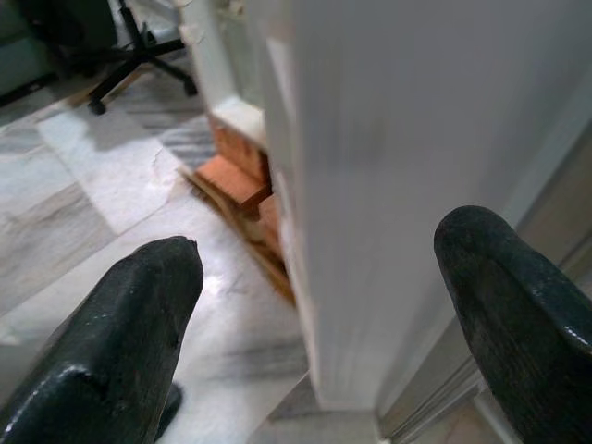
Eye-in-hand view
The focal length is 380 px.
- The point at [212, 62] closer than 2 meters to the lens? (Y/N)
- Y
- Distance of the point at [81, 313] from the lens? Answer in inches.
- about 2.4 inches
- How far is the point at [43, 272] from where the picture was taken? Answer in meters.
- about 0.978 meters
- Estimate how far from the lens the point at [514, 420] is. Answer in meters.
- about 0.070 meters
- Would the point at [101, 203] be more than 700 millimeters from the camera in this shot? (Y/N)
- Y
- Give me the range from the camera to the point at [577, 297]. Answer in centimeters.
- about 6.2 centimeters
